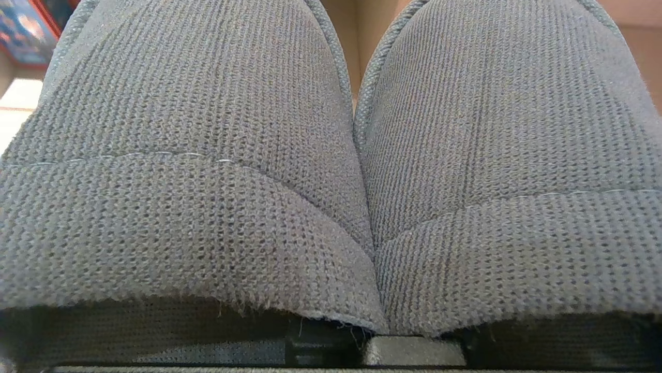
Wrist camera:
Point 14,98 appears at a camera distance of 0.708 metres.
